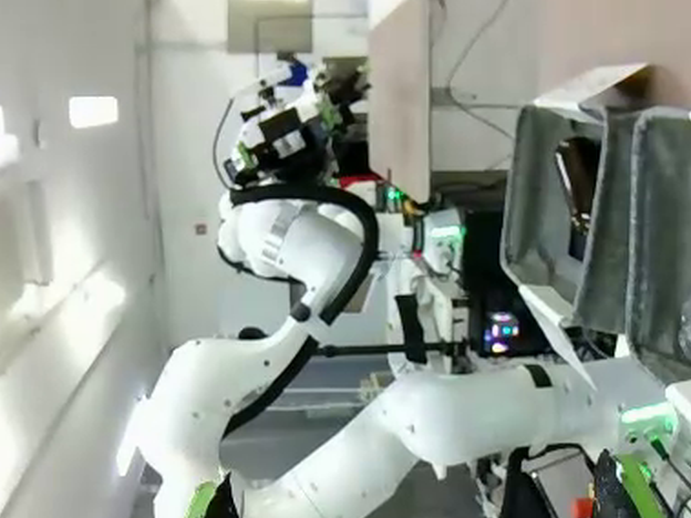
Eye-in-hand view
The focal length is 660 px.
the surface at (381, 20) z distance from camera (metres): 2.32
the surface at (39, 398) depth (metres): 2.97
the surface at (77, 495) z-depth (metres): 3.29
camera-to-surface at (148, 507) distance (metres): 4.02
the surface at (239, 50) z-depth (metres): 5.45
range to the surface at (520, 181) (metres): 0.85
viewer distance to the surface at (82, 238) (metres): 3.87
